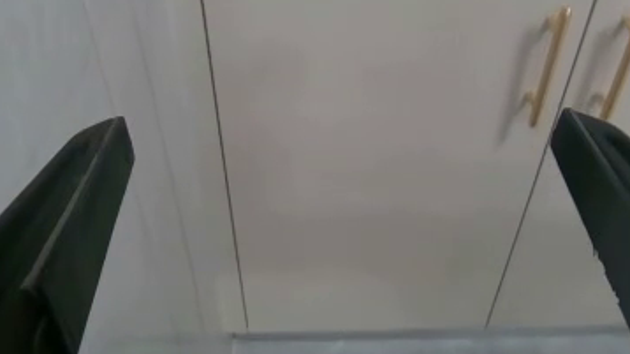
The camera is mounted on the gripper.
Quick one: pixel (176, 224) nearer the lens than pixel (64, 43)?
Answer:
no
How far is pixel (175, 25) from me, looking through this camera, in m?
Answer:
0.536
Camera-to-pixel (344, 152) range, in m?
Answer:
0.673
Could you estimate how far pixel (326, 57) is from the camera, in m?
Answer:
0.579
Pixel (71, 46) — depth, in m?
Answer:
0.297
